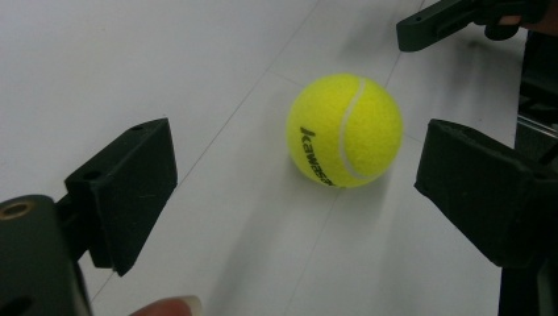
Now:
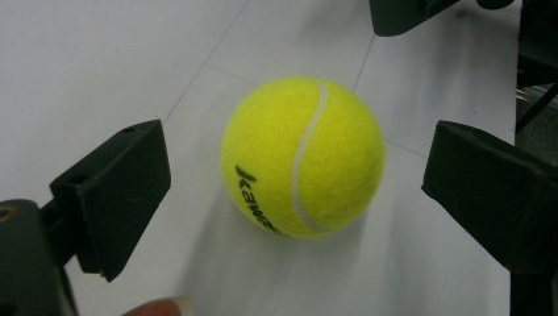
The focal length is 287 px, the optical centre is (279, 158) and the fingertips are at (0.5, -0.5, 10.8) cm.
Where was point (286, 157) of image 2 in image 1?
[337, 118]
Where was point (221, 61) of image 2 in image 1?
[280, 69]
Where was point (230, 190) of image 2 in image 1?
[292, 149]
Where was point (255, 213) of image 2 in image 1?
[311, 161]
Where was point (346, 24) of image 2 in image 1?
[378, 45]
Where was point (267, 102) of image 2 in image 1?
[324, 86]
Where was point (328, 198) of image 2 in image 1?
[363, 148]
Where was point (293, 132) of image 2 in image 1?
[342, 103]
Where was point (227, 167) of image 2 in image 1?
[292, 130]
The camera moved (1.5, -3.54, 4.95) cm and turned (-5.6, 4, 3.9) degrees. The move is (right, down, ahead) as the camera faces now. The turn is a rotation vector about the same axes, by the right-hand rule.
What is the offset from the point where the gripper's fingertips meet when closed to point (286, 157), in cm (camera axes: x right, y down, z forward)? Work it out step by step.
In image 1: (337, 118)
Lens distortion: small
With the camera's turn undone = (337, 118) rotated by (5.6, -4, -3.9) degrees = (313, 86)
Disparity in y = 86 - 157 = -71 px
Pixels from centre = 86 - 158 = -72 px
Depth = (focal length × move down - pixels from centre × move ahead) / disparity = (287 × (-3.54) - (-72) × 4.95) / (-71) = (-1015.98 - (-356.4)) / (-71) = -659.58 / (-71) = 9.3 cm
Right of the camera = (x - centre x) × depth / focal length = (286 - 279) × 9.3 / 287 = 0.2 cm
Down from the camera = (y - centre y) × depth / focal length = (157 - 158) × 9.3 / 287 = 0.0 cm
From the fingertips = (right, down, depth) - fingertips = (0.2, 0.0, 9.3) - (0.5, -0.5, 10.8) = (-0.3, 0.5, -1.5) cm
If I closed now, would that point be between the fingertips? yes
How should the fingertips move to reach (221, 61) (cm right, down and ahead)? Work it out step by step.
In image 1: (280, 69)
Lens distortion: small
With the camera's turn undone = (280, 69) rotated by (5.6, -4, -3.9) degrees = (252, 38)
Disparity in x = 252 - 221 = 31 px
Pixels from centre = 252 - 279 = -27 px
Depth = (focal length × move right - pixels from centre × move ahead) / disparity = (287 × 1.5 - (-27) × 4.95) / 31 = (430.5 - (-133.65)) / 31 = 564.15 / 31 = 18.2 cm
Right of the camera = (x - centre x) × depth / focal length = (221 - 279) × 18.2 / 287 = -3.7 cm
Down from the camera = (y - centre y) × depth / focal length = (61 - 158) × 18.2 / 287 = -6.2 cm
From the fingertips = (right, down, depth) - fingertips = (-3.7, -6.2, 18.2) - (0.5, -0.5, 10.8) = (-4.2, -5.7, 7.4) cm
If I closed now, would that point be between the fingertips? no
